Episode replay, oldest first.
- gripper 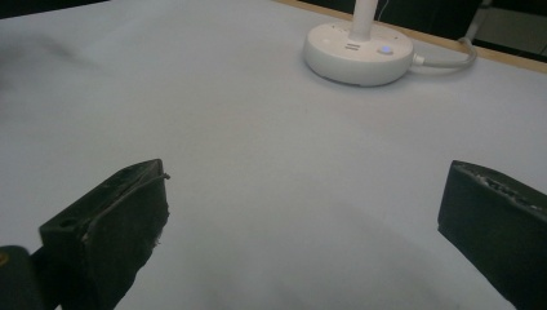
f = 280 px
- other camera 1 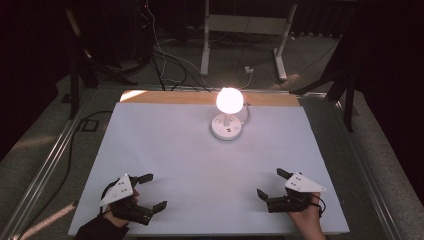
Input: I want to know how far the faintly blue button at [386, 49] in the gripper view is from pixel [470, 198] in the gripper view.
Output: Best guess: 247 mm.
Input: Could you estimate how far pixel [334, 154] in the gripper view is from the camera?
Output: Pixel [334, 154] in the gripper view sits about 215 mm away.
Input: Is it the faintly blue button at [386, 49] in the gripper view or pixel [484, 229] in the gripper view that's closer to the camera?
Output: Pixel [484, 229] in the gripper view is nearer the lens.
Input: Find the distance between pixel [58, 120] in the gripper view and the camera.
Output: Maybe 239 mm.
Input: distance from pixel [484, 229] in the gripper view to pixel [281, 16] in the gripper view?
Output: About 457 mm apart.
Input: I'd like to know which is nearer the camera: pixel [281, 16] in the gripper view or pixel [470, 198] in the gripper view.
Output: Pixel [470, 198] in the gripper view.
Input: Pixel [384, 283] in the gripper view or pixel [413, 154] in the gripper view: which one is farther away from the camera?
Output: Pixel [413, 154] in the gripper view is further.
